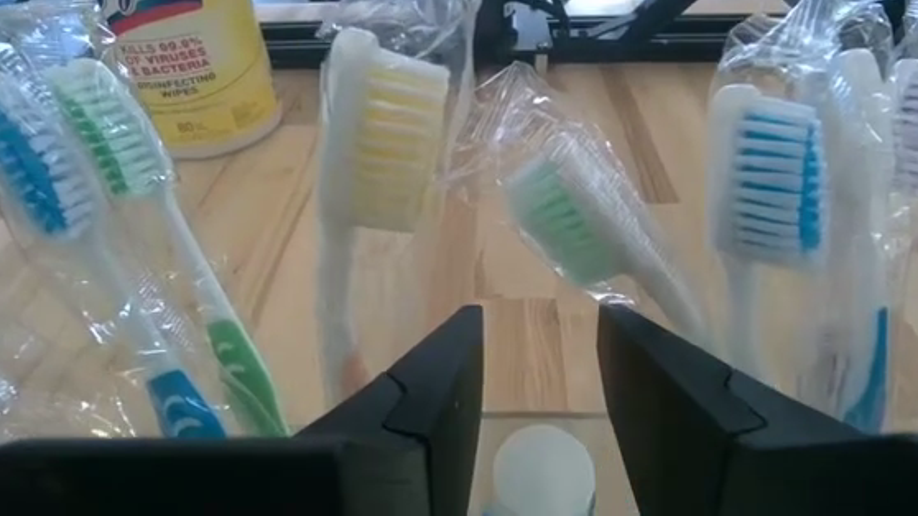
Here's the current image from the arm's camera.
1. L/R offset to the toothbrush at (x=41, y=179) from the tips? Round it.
It comes to 9 centimeters left.
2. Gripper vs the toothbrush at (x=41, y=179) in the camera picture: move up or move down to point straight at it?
In the picture, up.
